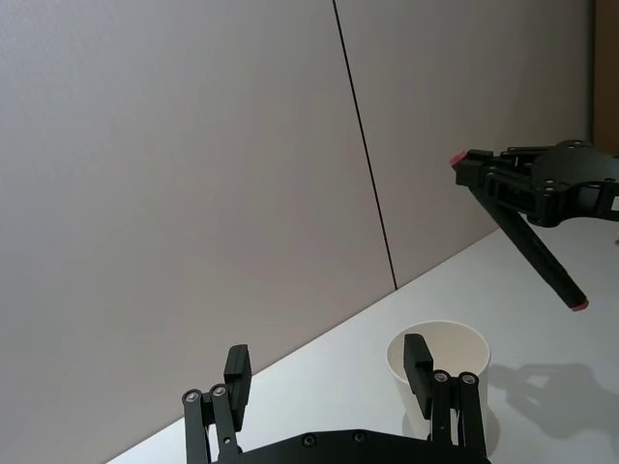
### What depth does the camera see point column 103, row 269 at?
412 millimetres

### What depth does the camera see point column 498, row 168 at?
256 millimetres

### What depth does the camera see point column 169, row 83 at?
412 millimetres

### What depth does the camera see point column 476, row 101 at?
629 millimetres

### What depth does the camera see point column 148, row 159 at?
415 millimetres

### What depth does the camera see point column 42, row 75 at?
355 millimetres

